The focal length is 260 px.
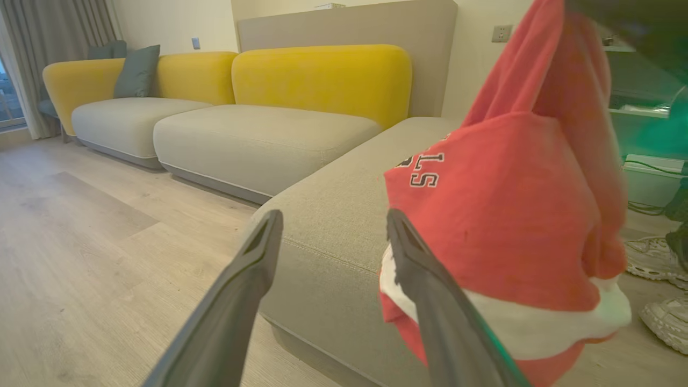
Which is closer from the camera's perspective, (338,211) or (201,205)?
(338,211)

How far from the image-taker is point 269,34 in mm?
1809

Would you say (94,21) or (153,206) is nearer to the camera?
(153,206)

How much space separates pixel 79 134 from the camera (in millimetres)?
1992

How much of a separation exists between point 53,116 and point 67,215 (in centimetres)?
199.5

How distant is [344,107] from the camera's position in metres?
1.416

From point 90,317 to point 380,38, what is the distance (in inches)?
66.27

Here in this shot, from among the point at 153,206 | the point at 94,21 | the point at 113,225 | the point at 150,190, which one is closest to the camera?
the point at 113,225

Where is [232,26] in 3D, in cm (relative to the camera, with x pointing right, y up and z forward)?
(-85.1, 125.9, 202.9)

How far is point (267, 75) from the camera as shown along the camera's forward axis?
162.0cm

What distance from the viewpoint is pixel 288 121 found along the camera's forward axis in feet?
3.974

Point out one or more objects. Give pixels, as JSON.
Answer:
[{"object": "hanging garment", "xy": [510, 215]}]

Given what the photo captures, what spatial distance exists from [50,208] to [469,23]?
7.798 ft

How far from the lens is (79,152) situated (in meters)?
2.055

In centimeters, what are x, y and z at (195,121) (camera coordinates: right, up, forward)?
(-72.7, 32.5, 130.2)

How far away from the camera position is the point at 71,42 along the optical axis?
8.388 feet

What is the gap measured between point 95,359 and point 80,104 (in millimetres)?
2456

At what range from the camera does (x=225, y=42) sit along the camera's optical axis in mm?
2127
